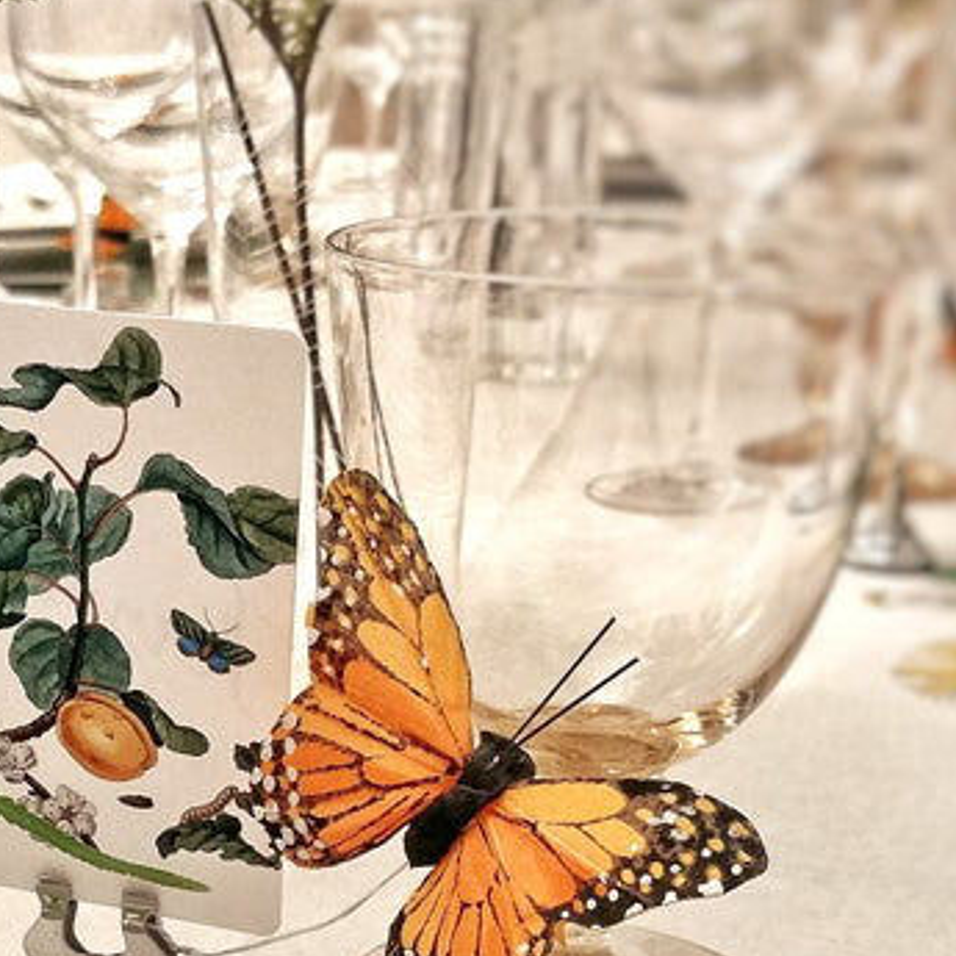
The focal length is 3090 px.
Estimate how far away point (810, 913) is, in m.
0.575
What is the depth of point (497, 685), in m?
0.482
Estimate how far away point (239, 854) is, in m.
0.473
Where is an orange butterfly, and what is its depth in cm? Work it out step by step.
Location: (458, 782)
Endpoints: (314, 611), (591, 926)
Size in the image = sqrt((591 - 314)^2 + (926 - 611)^2) = 419 px
Physical size ≈ 6.2 cm
Distance from the camera = focal length * physical size / size in the image = 3090 * 6.2 / 419 = 45.7 cm
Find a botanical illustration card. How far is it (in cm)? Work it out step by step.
Location: (109, 586)
Endpoints: (81, 314), (164, 913)
Size in the image = sqrt((164 - 81)^2 + (913 - 314)^2) = 605 px
Physical size ≈ 9.1 cm
Distance from the camera = focal length * physical size / size in the image = 3090 * 9.1 / 605 = 46.5 cm
